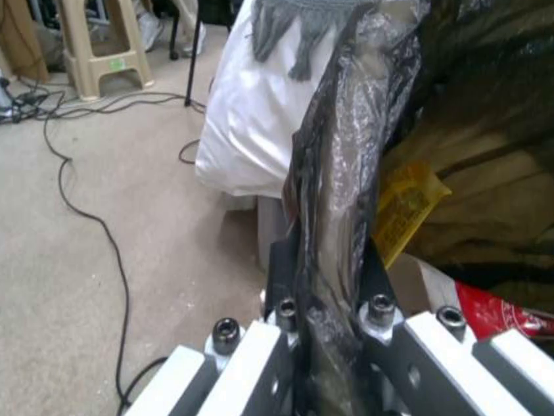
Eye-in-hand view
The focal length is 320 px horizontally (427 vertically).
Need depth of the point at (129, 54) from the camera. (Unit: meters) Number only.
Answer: 1.605
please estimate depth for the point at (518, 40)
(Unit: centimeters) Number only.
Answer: 14.7
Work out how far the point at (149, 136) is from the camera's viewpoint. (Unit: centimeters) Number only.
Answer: 131.8
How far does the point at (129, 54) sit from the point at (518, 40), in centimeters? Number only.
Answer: 175.2
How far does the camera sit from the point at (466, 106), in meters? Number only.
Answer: 0.172
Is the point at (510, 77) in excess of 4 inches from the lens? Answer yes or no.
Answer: yes
